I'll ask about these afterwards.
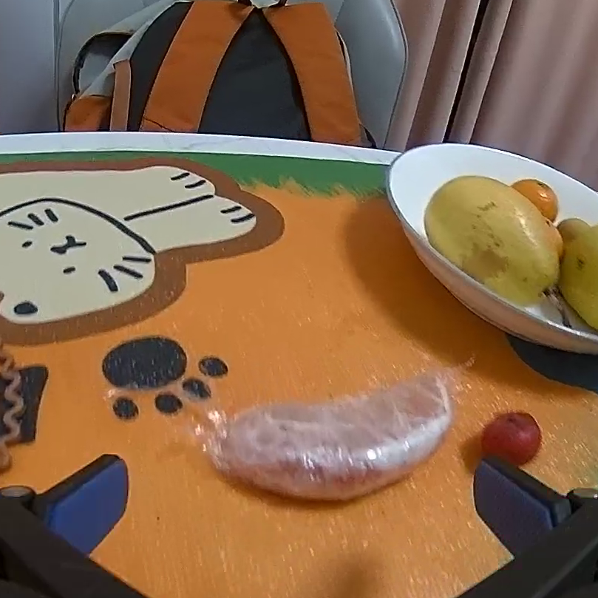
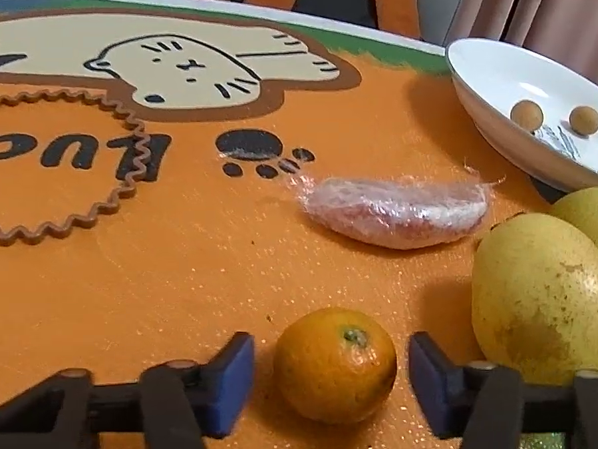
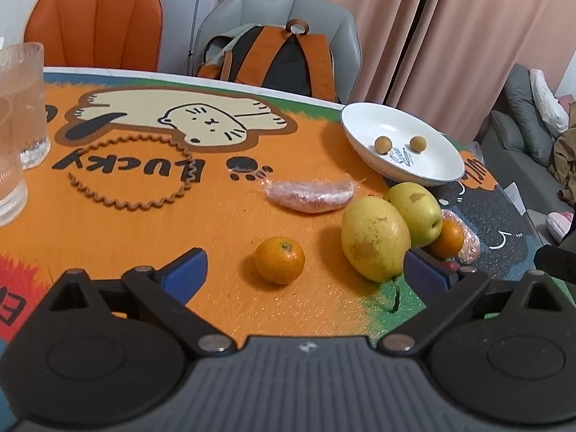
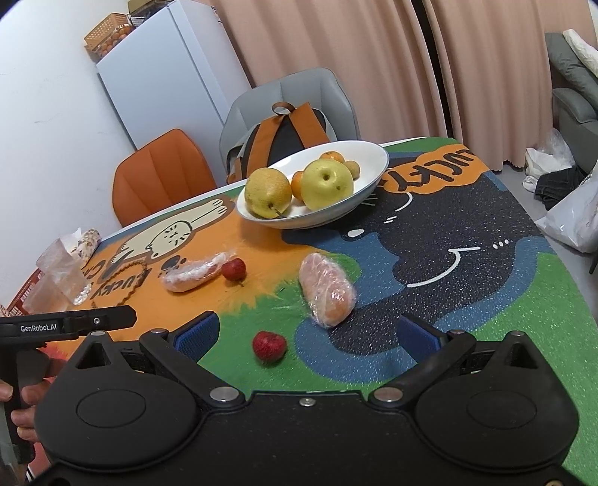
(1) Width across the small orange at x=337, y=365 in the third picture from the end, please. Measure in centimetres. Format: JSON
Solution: {"value_cm": 3.7}
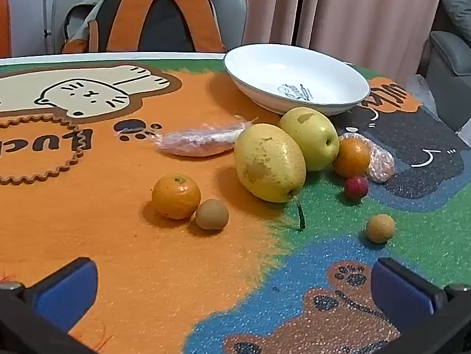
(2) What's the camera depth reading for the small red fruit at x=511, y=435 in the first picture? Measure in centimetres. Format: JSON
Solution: {"value_cm": 20.8}
